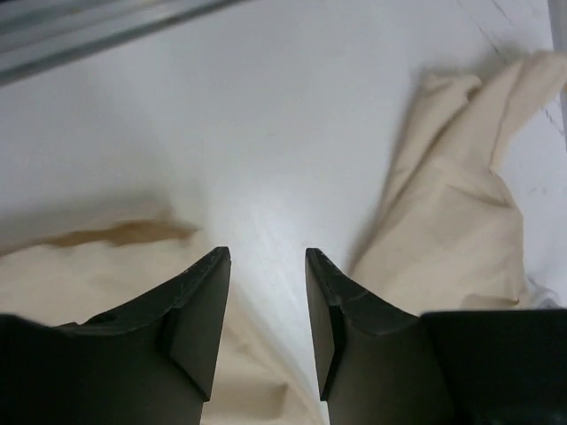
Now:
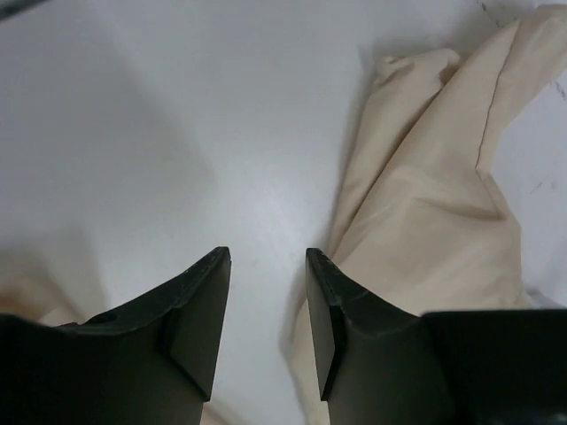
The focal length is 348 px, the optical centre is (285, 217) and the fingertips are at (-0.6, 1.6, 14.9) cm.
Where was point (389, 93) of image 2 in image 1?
[432, 103]
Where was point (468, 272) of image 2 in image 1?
[483, 248]
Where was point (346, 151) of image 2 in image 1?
[398, 143]
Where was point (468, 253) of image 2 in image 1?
[483, 232]
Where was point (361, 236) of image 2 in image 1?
[407, 210]
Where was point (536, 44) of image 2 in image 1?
[536, 75]
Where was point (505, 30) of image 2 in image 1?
[512, 66]
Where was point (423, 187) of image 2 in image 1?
[452, 175]
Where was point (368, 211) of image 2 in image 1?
[412, 190]
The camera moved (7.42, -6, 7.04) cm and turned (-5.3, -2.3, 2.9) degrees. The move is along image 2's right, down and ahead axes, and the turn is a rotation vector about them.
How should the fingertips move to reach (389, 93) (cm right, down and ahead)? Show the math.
Match in image 1: (432, 103)
Lens distortion: small
With the camera's turn undone = (432, 103) rotated by (5.3, 2.3, -2.9) degrees = (447, 55)
Parallax in x = 447 - 389 = 58 px
Pixels from centre = 447 - 285 = 162 px
Depth = (focal length * move right - pixels from centre * move ahead) / parallax = (348 * 7.42 - 162 * 7.04) / 58 = (2582.16 - 1140.48) / 58 = 1441.68 / 58 = 24.9 cm
Right of the camera = (x - centre x) * depth / focal length = (389 - 285) * 24.9 / 348 = 7.4 cm
Down from the camera = (y - centre y) * depth / focal length = (93 - 217) * 24.9 / 348 = -8.9 cm
From the fingertips = (right, down, depth) - fingertips = (7.4, -8.9, 24.9) - (-0.6, 1.6, 14.9) = (8.0, -10.5, 10.0) cm
Between the fingers? no
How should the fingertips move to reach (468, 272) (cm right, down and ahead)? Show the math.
Match in image 1: (483, 248)
Lens distortion: small
With the camera's turn undone = (483, 248) rotated by (5.3, 2.3, -2.9) degrees = (502, 205)
Parallax in y = 205 - 272 = -67 px
Pixels from centre = 205 - 217 = -12 px
Depth = (focal length * move down - pixels from centre * move ahead) / parallax = (348 * (-6) - (-12) * 7.04) / (-67) = (-2088 - (-84.48)) / (-67) = -2003.52 / (-67) = 29.9 cm
Right of the camera = (x - centre x) * depth / focal length = (468 - 285) * 29.9 / 348 = 15.7 cm
Down from the camera = (y - centre y) * depth / focal length = (272 - 217) * 29.9 / 348 = 4.7 cm
From the fingertips = (right, down, depth) - fingertips = (15.7, 4.7, 29.9) - (-0.6, 1.6, 14.9) = (16.3, 3.1, 15.0) cm
Between the fingers? no
